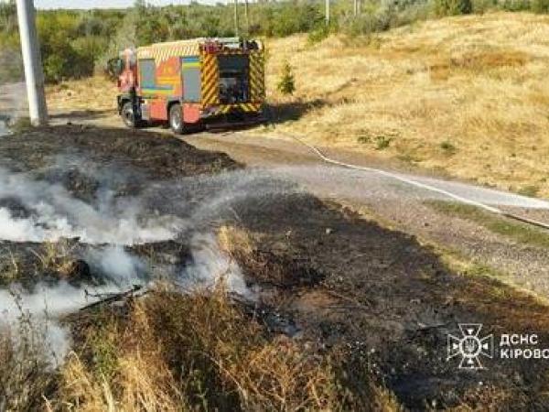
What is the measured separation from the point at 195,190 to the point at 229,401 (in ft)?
25.7

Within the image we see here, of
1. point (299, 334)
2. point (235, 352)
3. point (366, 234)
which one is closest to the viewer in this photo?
point (235, 352)

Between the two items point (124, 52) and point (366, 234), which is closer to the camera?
point (366, 234)

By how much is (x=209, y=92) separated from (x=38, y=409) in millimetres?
14693

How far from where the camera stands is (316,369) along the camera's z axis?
4.85m

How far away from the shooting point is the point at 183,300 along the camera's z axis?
5750 millimetres

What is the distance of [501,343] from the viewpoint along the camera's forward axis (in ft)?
20.3

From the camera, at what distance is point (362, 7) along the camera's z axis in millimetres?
70750

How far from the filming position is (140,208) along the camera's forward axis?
11.1 metres

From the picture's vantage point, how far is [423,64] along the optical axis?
1083 inches

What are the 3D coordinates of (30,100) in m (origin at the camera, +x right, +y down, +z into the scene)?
(-7.44, -3.22, 21.55)

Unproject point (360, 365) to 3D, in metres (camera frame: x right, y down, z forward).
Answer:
(0.68, 1.25, 5.52)

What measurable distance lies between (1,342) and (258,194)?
287 inches

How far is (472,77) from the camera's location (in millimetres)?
23297

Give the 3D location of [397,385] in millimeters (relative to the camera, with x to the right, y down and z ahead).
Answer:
(953, 1393, 5473)

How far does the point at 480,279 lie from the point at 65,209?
251 inches

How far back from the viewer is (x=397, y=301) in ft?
23.6

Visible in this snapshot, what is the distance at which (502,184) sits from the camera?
12.4 m

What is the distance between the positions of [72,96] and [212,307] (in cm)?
3010

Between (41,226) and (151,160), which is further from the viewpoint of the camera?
(151,160)

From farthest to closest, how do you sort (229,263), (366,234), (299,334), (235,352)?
(366,234)
(229,263)
(299,334)
(235,352)

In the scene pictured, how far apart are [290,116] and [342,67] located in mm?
8819

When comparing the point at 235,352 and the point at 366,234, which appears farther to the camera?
the point at 366,234
